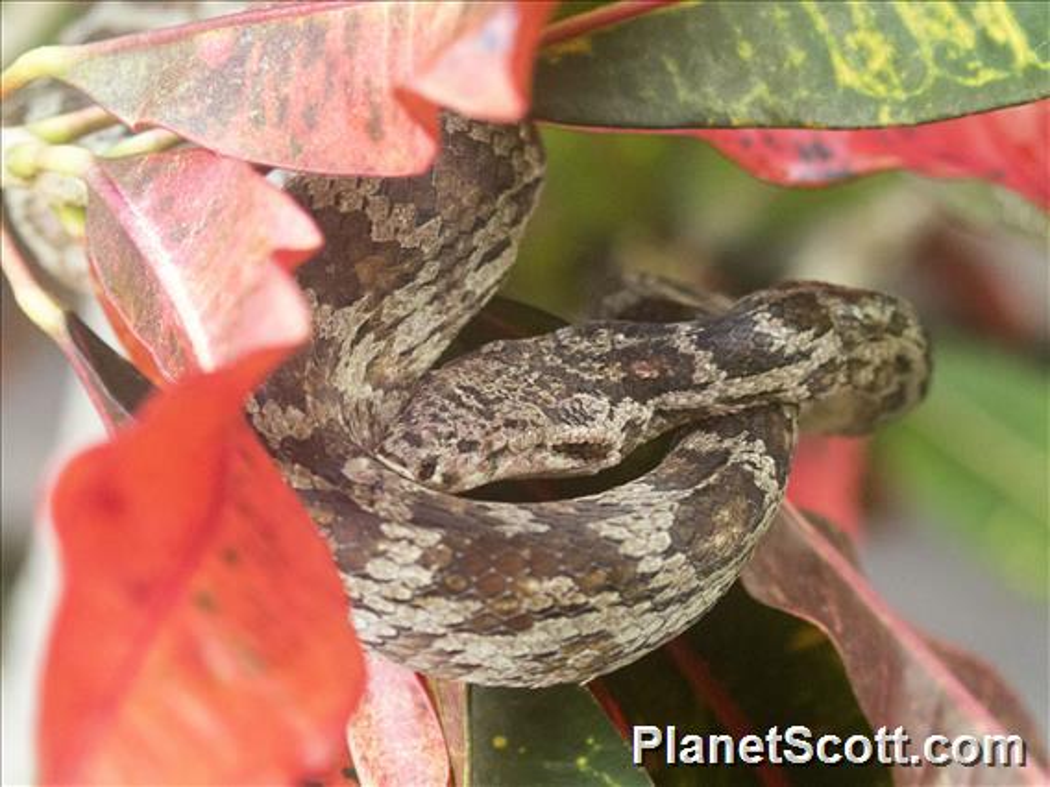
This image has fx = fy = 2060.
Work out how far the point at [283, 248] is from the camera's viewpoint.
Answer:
18.5 cm.
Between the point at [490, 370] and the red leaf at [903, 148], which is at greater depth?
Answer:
The red leaf at [903, 148].
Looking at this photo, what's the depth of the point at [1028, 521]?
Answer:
40.2 cm.
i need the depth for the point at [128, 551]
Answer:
16.8 cm.
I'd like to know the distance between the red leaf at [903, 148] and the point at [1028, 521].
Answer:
13.6 cm.
